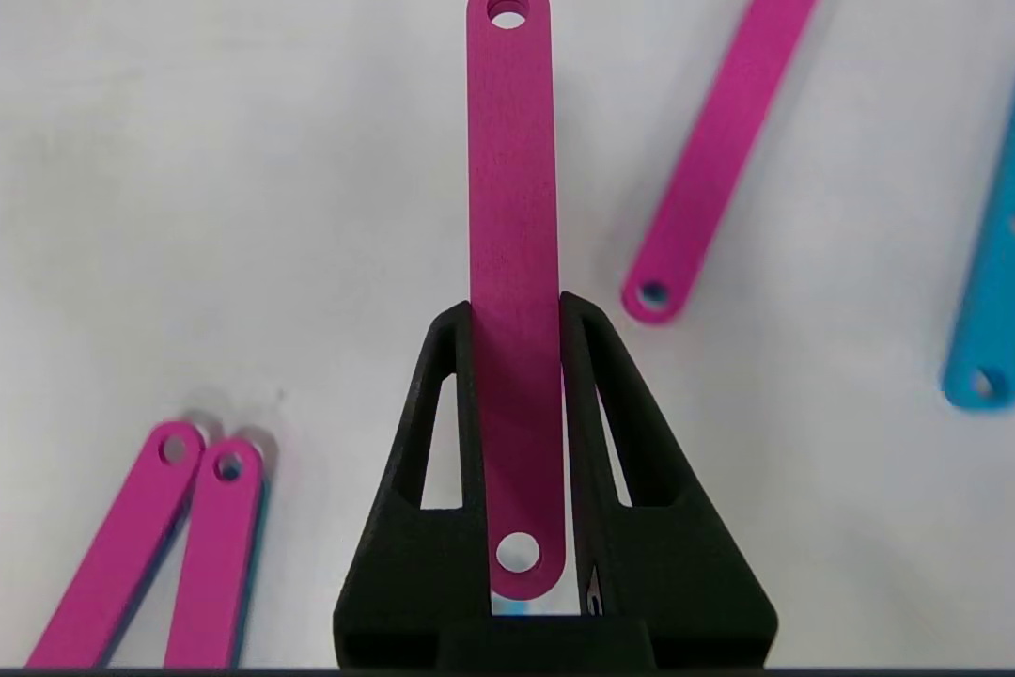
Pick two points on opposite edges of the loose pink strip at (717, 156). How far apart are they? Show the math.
Real span ≈ 1.8 cm
Edge pixels: (686, 142), (742, 167)
Span in pixels = sqrt((742 - 686)^2 + (167 - 142)^2) = 61 px
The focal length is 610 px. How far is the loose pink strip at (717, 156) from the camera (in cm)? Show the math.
Distance = focal length * real span / span in pixels = 610 * 1.8 / 61 = 18.0 cm
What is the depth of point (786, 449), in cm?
18.2
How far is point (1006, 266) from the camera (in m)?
0.177
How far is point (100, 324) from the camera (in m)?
0.215
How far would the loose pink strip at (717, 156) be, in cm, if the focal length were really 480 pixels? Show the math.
Distance = focal length * real span / span in pixels = 480 * 1.8 / 61 = 14.2 cm
